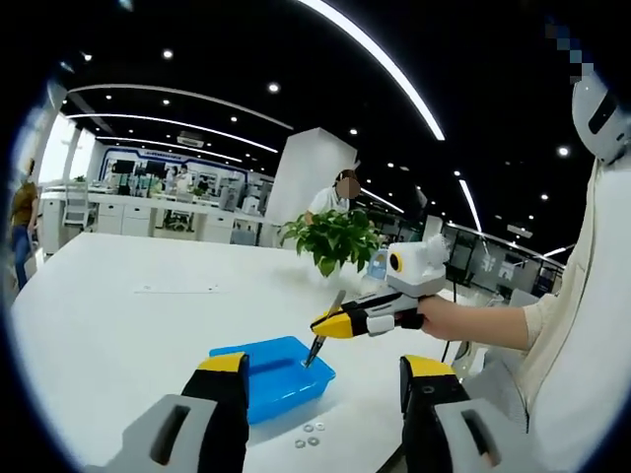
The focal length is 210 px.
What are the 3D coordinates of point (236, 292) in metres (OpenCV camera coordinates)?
(-0.275, 0.111, 0.579)

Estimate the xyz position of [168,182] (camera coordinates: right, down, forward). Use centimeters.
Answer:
(-379.0, -172.8, 366.4)

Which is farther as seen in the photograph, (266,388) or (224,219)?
(224,219)

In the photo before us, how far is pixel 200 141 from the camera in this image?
160.49 inches

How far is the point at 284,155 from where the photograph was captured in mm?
3434

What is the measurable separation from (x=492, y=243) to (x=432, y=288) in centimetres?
567.0

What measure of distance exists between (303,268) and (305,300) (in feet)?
1.20

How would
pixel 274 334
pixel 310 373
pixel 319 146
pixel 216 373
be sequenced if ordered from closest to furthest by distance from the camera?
pixel 216 373 → pixel 310 373 → pixel 274 334 → pixel 319 146

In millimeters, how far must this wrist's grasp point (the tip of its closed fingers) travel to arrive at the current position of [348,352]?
376

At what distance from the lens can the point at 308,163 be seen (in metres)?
2.89

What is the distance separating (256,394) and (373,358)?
0.29 m

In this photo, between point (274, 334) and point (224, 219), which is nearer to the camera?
point (274, 334)

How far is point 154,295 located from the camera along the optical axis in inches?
15.31

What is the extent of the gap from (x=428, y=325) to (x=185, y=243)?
1.05 m

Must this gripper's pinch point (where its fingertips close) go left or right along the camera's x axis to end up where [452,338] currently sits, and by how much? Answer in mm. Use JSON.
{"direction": "right", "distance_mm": 174}

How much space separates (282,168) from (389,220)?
2.94 meters

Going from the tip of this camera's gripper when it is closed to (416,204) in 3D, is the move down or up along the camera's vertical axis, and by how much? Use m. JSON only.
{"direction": "up", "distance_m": 0.607}

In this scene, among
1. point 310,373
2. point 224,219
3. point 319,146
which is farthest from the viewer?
point 319,146

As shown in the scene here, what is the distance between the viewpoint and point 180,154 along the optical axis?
4286mm

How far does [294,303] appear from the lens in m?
0.63

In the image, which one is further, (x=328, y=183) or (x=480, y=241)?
(x=480, y=241)

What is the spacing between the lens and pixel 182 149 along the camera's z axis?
13.574 feet

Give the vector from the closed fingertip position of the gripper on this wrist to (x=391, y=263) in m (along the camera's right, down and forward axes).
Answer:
(0.082, -0.047, 0.152)

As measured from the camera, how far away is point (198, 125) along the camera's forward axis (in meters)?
3.35

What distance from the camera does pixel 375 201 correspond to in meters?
5.16

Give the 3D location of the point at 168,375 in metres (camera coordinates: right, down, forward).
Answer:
(-0.247, 0.188, 0.211)

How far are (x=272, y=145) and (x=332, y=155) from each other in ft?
7.65
